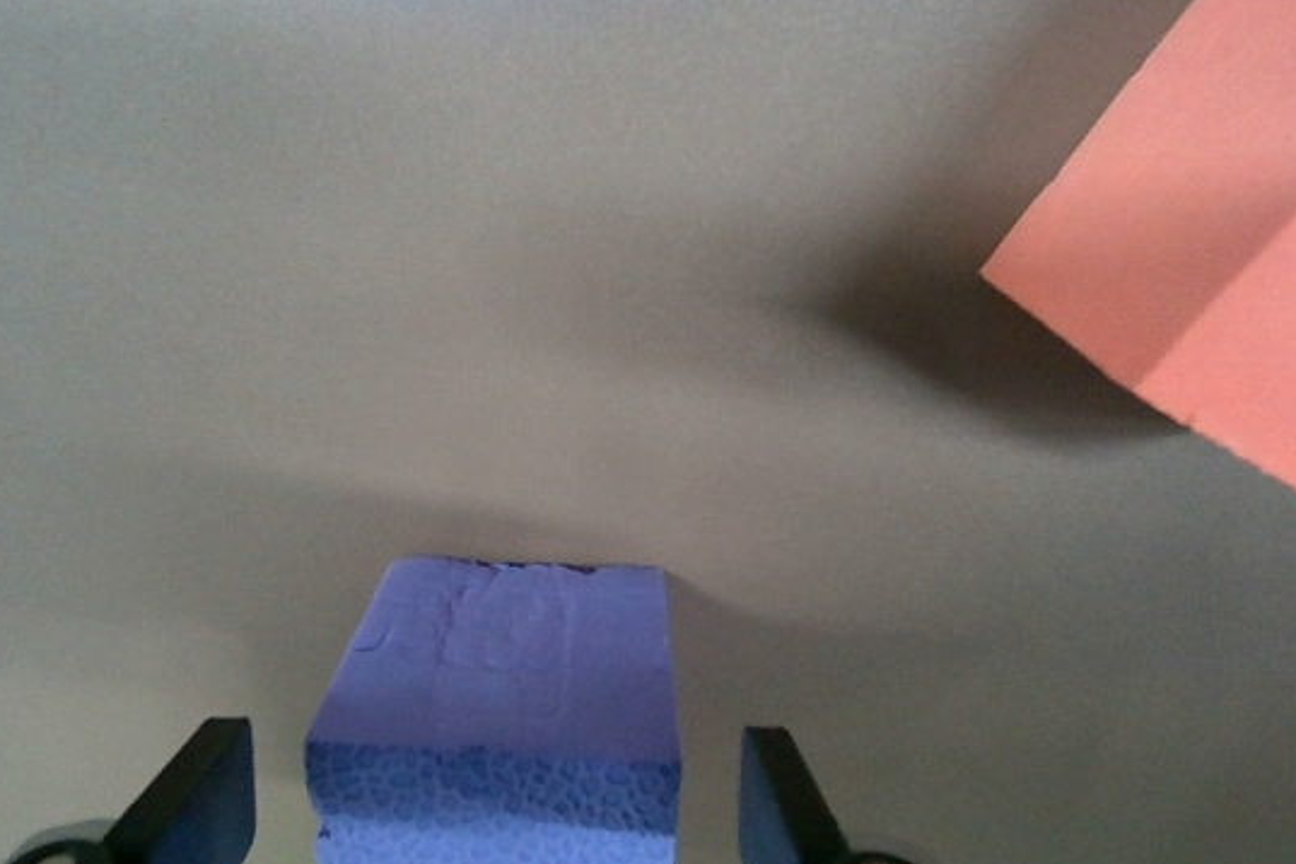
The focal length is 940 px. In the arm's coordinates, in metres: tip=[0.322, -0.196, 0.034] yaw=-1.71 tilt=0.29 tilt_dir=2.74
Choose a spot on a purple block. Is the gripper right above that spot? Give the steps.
Purple block: at (495, 672)
Where the gripper would land: (496, 781)
Error right in the picture ≈ -0.001 m
Error up in the picture ≈ 0.018 m
Picture right, in the arm's axes = (cos(yaw), sin(yaw)) = (cos(-1.71), sin(-1.71)) = (-0.139, -0.990)
Picture up, in the arm's axes = (-sin(yaw), cos(yaw)) = (0.990, -0.139)
Move = error right × picture right + error up × picture up = -0.001 × (-0.139, -0.990) + 0.018 × (0.990, -0.139) = (0.018, -0.002) m
New position = tip + move = (0.322, -0.196) + (0.018, -0.002) = (0.340, -0.198) m
Length of the move = √(0.018² + (-0.002)²) = 0.018 m
Lined up (within 0.02 m)? 0.018 < 0.02, so yes
